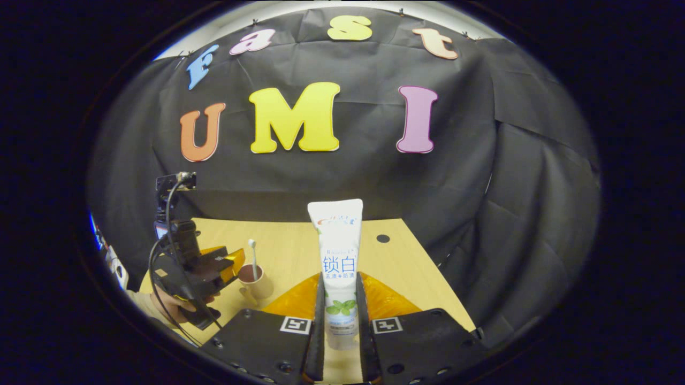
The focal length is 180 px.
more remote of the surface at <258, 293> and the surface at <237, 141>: the surface at <237, 141>
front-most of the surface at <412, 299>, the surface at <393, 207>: the surface at <412, 299>
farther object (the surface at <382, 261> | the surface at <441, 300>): the surface at <382, 261>
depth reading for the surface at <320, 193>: 703 mm
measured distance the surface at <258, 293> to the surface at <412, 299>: 410 mm
